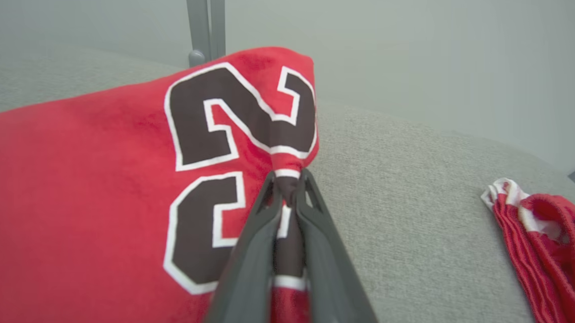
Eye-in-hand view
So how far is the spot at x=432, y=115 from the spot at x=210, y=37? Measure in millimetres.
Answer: 527
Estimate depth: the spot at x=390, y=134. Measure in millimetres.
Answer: 260
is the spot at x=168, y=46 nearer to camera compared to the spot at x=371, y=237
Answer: nope
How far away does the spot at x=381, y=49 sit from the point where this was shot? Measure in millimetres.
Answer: 489
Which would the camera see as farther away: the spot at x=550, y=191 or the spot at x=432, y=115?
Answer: spot at x=432, y=115
